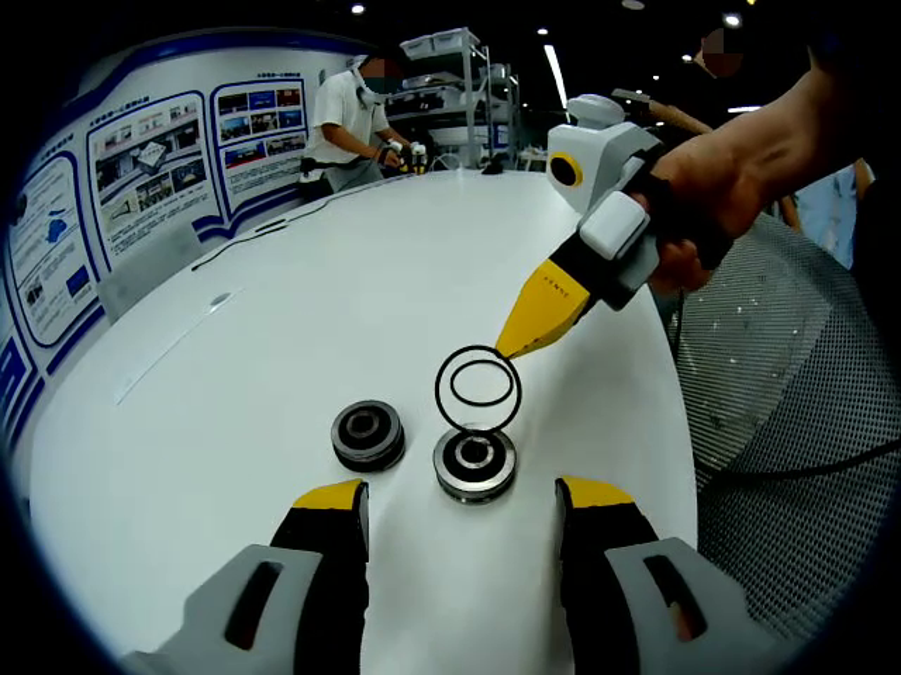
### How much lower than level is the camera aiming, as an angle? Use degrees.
37°.

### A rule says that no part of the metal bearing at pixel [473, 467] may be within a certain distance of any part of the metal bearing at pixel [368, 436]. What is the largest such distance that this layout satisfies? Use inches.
0.9 in.

